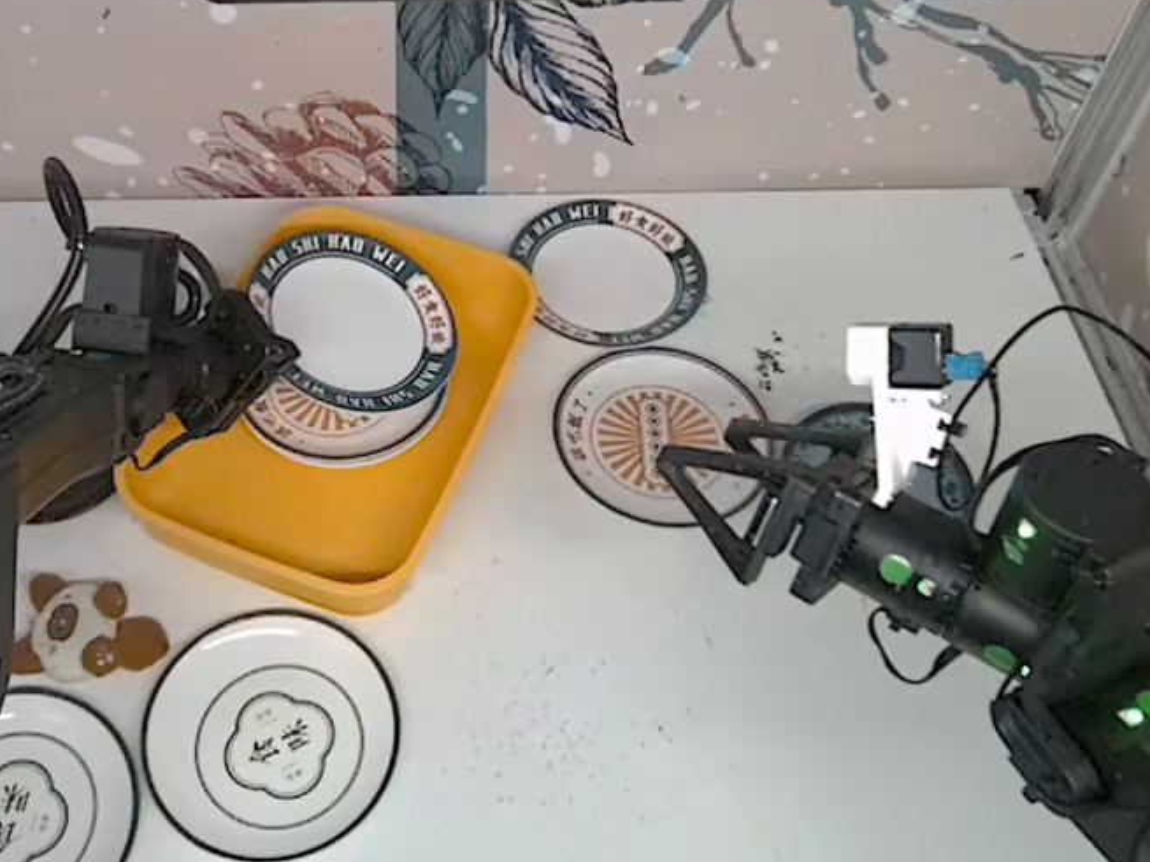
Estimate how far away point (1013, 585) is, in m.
0.579
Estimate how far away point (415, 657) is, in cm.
93.9
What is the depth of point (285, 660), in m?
0.924
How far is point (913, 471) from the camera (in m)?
0.649
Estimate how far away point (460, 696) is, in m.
0.914
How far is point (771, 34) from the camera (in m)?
1.133
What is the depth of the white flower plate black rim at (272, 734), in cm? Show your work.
Physical span ≈ 17.2 cm
Opposite edges: (181, 825), (362, 644)
Apparent span = √((362 - 181)² + (825 - 644)²) = 256 px
Focal length ≈ 1280 px
Distance from the camera = focal length · physical span / apparent span = 1280 · 17.2 / 256 = 86.0 cm
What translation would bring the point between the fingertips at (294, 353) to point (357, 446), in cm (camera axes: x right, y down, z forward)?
5.0, 7.5, 1.5
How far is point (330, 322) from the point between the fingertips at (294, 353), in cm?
9.9
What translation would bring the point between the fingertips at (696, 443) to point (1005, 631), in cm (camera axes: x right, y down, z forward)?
12.1, 7.9, -10.7
